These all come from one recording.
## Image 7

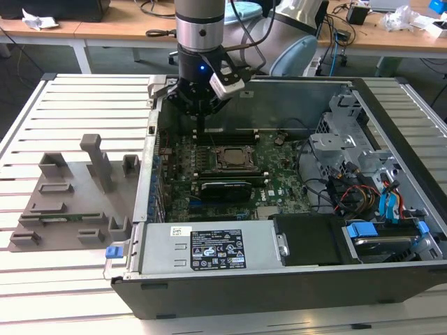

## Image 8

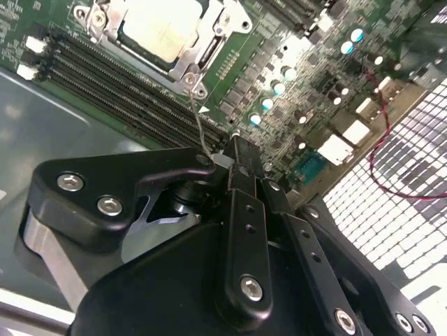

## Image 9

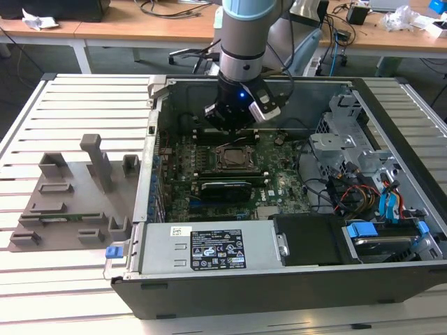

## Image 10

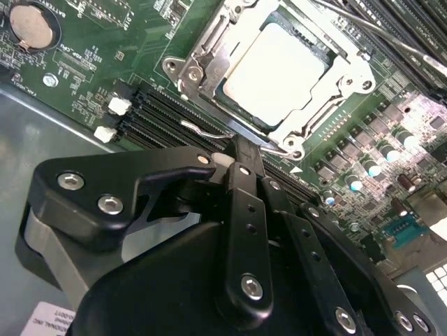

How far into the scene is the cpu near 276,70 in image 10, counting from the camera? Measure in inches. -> 5.7
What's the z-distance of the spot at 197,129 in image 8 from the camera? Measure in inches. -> 8.8
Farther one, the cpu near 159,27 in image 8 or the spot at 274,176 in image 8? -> spot at 274,176 in image 8
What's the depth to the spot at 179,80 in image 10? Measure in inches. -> 5.9
